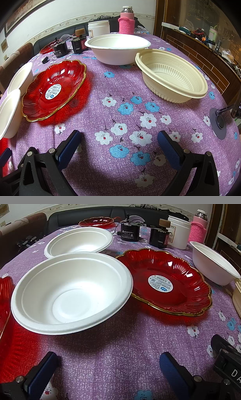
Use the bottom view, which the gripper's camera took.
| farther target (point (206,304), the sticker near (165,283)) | The sticker near (165,283). |
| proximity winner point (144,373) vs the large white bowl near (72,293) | Point (144,373). |
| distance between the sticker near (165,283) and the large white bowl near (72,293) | 147mm. |
